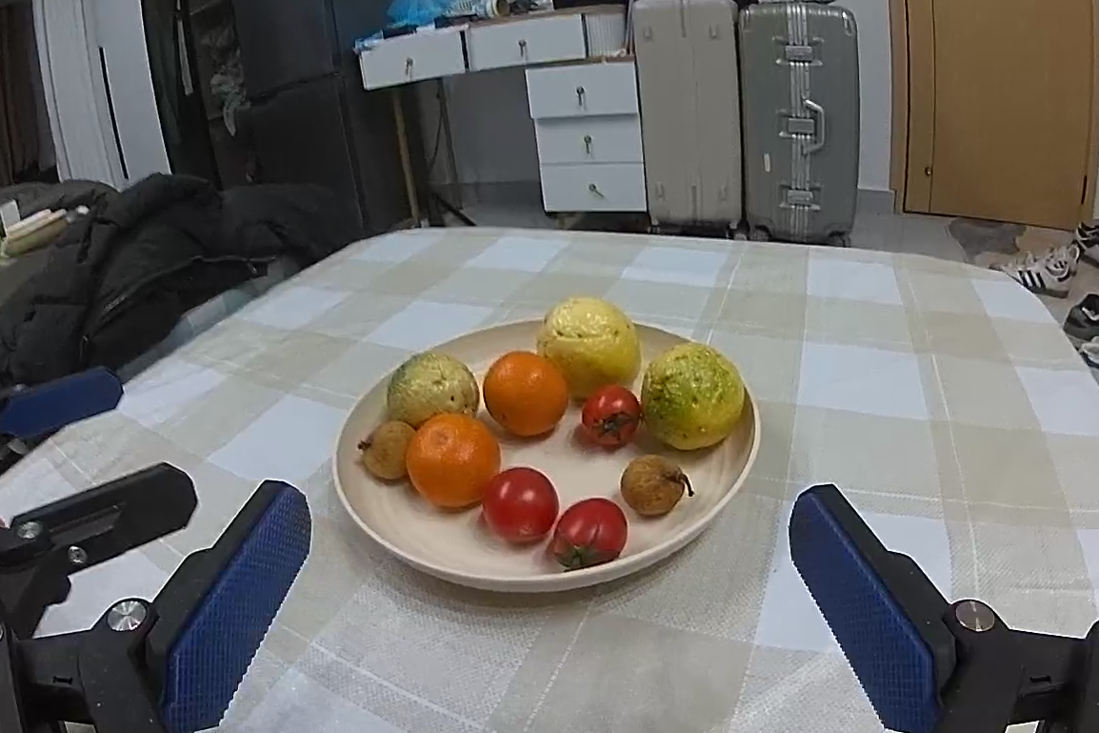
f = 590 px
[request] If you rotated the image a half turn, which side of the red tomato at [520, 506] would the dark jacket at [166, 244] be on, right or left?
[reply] right
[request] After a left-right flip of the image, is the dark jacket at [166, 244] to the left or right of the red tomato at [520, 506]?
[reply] right
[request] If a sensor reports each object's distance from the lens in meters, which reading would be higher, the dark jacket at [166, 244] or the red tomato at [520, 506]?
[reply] the dark jacket
